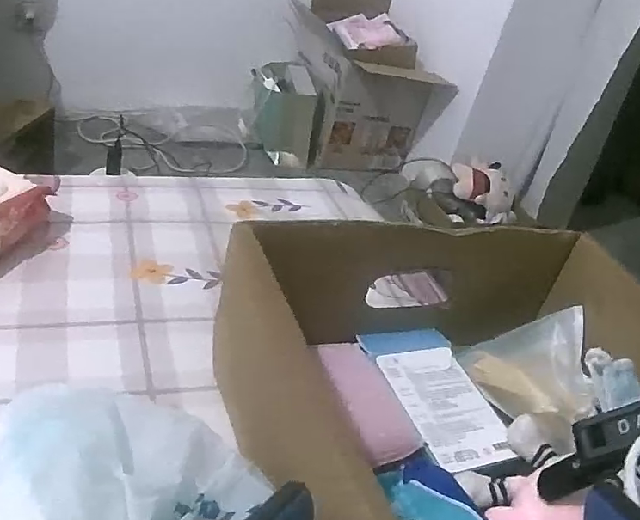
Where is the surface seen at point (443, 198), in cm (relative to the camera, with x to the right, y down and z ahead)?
(31.2, -16.1, 162.4)

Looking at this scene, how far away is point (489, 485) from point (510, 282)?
0.592ft

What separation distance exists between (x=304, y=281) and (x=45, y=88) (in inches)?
66.77

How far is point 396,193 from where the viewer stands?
1.740m

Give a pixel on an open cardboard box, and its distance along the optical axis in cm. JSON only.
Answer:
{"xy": [271, 396], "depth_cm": 31.3}

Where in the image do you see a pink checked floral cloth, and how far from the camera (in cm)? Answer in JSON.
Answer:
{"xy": [116, 293], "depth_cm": 47.5}

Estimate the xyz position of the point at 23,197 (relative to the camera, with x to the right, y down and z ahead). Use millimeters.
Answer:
(-245, -57, 487)

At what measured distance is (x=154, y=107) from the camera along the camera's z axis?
75.90 inches

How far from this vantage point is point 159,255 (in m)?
0.529

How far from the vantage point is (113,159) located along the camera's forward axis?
1.554 meters

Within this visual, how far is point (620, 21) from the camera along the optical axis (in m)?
1.438

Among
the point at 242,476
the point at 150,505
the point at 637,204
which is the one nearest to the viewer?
the point at 150,505

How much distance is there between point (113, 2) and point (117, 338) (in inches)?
62.44

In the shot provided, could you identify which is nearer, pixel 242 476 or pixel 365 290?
pixel 242 476

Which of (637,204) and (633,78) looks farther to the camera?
(637,204)

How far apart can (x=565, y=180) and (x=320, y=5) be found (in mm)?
914

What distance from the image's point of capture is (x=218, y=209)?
61.4 centimetres

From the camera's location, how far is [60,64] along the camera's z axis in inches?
69.30

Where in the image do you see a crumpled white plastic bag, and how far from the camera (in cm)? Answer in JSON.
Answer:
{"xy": [99, 474], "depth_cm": 21.5}

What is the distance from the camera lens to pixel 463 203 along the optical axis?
164.0cm
